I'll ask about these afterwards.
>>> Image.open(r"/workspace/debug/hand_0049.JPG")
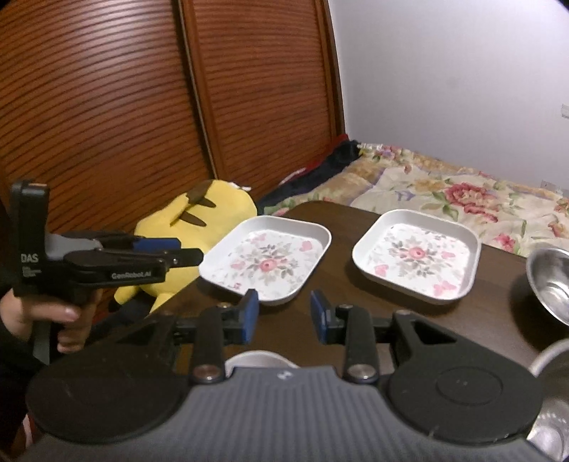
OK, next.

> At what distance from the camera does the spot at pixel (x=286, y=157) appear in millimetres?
~1062 millimeters
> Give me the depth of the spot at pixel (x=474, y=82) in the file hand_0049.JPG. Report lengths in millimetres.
~1155 millimeters
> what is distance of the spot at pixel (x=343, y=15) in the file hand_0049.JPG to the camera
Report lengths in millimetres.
~1464 millimeters
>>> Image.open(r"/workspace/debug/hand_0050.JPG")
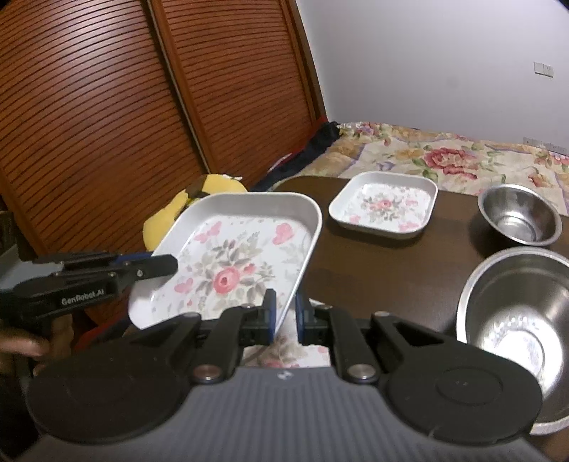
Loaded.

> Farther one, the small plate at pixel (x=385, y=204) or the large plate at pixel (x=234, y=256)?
The small plate
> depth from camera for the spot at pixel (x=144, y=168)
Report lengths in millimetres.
~737 millimeters
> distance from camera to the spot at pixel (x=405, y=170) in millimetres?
~970 millimeters
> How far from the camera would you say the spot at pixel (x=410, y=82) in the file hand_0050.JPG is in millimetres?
~1487 millimeters
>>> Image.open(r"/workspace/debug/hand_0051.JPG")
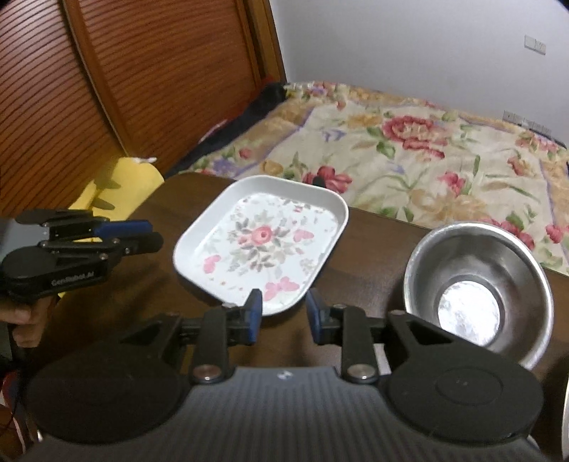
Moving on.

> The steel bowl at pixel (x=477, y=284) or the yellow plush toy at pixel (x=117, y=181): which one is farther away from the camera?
The yellow plush toy
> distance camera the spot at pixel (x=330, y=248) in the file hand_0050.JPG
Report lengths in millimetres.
~348 millimeters
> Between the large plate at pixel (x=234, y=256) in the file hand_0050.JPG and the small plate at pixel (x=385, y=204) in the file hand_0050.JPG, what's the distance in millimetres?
~274 millimeters
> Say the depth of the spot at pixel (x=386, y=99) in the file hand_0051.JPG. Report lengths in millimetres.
~1042 millimeters
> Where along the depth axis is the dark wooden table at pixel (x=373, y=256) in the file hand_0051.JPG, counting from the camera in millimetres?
~230 millimeters
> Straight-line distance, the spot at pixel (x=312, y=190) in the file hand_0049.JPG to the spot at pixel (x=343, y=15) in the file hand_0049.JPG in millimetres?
~1632 millimeters
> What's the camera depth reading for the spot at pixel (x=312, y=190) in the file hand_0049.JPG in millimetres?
~968 millimeters
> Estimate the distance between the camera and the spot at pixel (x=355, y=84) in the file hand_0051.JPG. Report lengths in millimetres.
~1733 millimeters
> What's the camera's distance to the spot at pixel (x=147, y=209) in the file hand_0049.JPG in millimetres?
~714 millimeters
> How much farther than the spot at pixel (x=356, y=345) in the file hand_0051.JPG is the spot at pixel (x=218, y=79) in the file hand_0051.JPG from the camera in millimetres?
~834 millimeters
